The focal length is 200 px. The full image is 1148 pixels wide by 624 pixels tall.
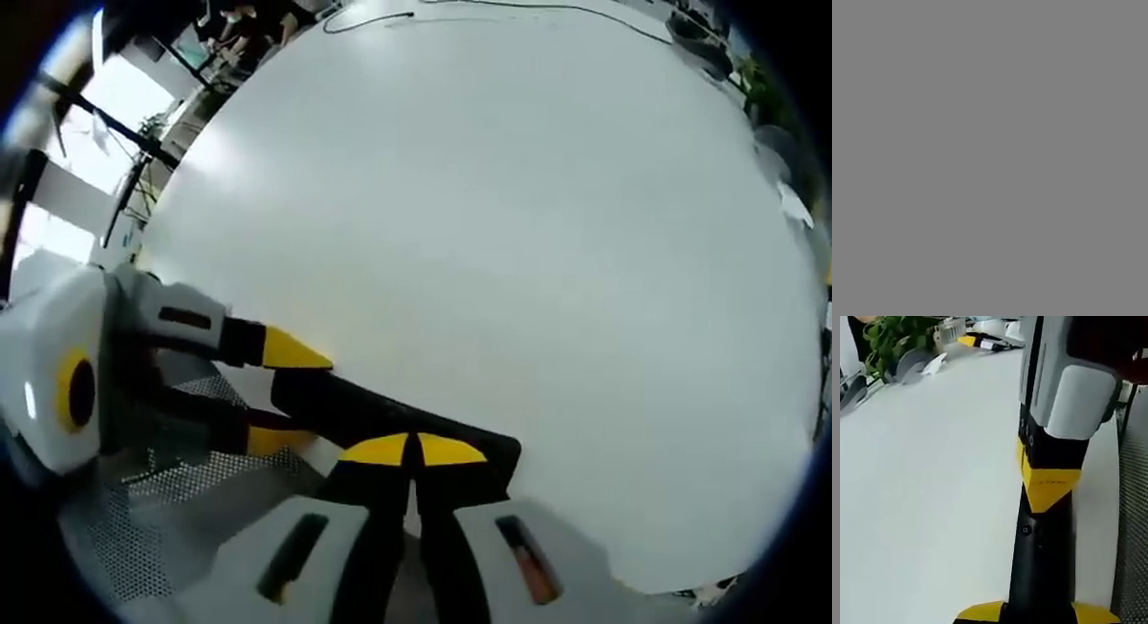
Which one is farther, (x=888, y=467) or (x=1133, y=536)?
(x=888, y=467)

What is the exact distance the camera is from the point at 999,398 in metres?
0.295

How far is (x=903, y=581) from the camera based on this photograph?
140 millimetres

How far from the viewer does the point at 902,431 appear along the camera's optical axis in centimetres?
29.7

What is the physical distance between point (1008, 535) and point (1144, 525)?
0.105 metres

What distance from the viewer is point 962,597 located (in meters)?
0.123

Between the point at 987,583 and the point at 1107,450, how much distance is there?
170 millimetres

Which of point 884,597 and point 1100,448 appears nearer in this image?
point 884,597

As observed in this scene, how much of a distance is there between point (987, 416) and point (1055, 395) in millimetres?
211

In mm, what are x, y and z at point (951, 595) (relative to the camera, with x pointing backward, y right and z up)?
(-126, -36, -89)

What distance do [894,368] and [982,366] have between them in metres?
0.274

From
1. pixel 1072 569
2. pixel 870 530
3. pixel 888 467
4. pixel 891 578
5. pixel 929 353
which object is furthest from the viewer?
pixel 929 353

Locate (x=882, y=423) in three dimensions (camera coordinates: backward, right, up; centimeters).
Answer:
(-34.4, -22.0, 9.6)

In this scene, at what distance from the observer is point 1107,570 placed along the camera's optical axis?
0.365 ft

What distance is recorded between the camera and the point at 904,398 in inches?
15.72

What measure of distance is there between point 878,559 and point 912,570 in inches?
1.78

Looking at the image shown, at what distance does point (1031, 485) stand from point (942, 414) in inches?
9.34

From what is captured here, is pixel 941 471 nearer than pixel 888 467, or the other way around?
pixel 941 471

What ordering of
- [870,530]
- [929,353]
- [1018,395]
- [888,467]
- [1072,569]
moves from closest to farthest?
1. [1072,569]
2. [870,530]
3. [888,467]
4. [1018,395]
5. [929,353]

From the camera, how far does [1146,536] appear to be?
0.108 meters

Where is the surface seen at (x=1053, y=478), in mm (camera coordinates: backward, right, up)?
(-97, 29, -4)

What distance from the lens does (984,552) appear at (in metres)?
0.143

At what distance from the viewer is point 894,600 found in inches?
5.09
